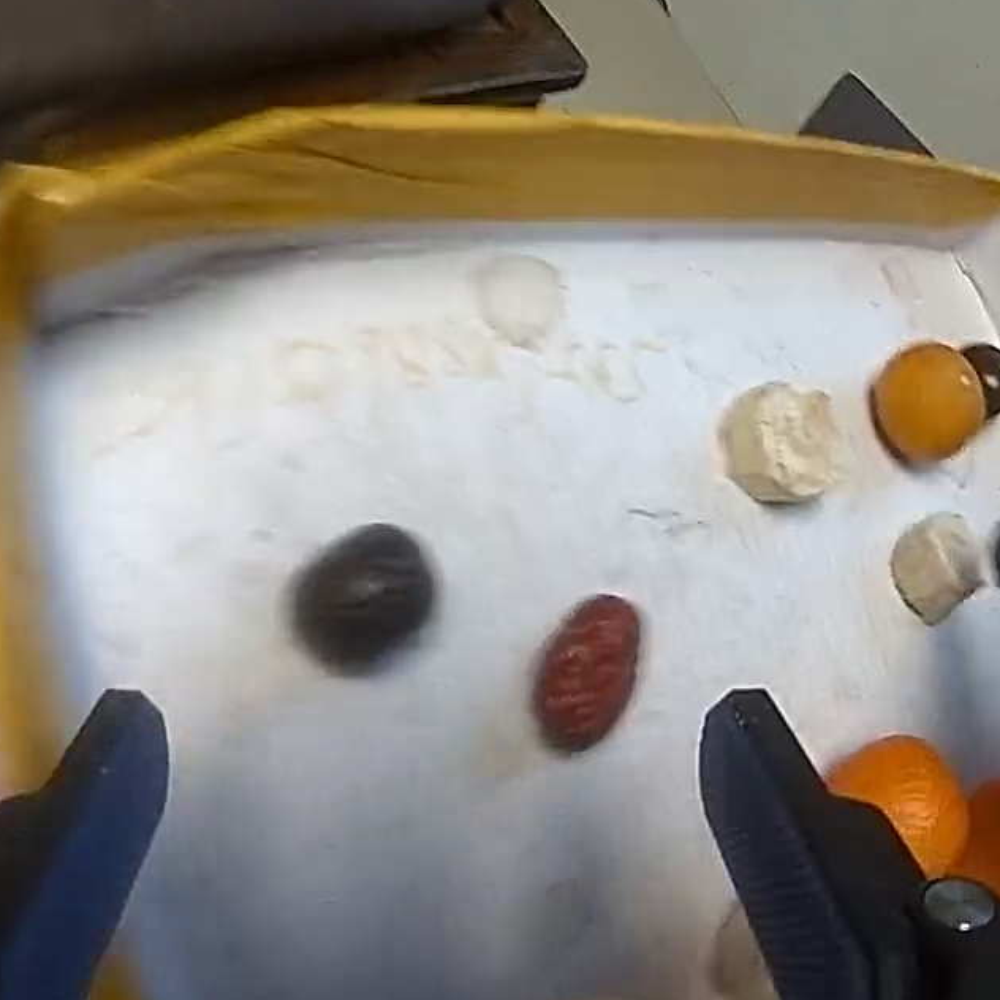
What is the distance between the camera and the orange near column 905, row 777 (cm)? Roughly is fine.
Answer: ~17 cm
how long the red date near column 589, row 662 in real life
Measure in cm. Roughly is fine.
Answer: ~3 cm
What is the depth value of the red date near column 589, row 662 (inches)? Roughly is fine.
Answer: ~7 in
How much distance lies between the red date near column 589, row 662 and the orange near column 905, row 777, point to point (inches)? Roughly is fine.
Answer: ~3 in
